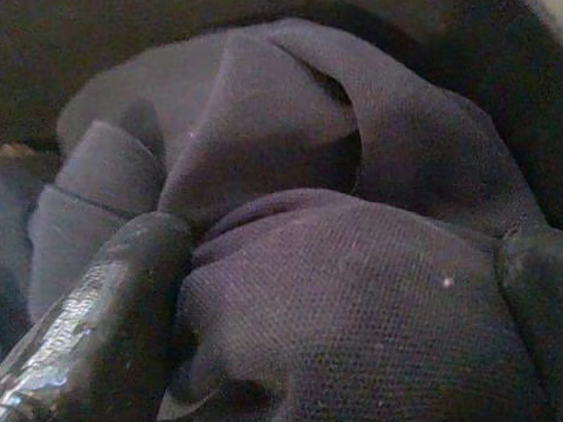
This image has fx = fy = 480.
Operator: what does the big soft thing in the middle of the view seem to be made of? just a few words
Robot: woven or knit fabric
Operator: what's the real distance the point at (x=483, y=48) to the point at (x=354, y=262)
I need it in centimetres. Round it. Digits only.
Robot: 7
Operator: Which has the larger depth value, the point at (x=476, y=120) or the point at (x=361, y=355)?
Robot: point at (x=476, y=120)
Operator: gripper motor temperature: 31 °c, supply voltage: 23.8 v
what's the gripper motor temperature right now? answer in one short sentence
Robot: the gripper motor temperature is 31 °c.
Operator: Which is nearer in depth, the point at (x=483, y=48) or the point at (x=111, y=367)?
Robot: point at (x=111, y=367)
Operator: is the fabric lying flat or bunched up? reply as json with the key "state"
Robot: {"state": "bunched up"}
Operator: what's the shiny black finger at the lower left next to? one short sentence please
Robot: the shiny black finger is next to the dark purplish cloth.
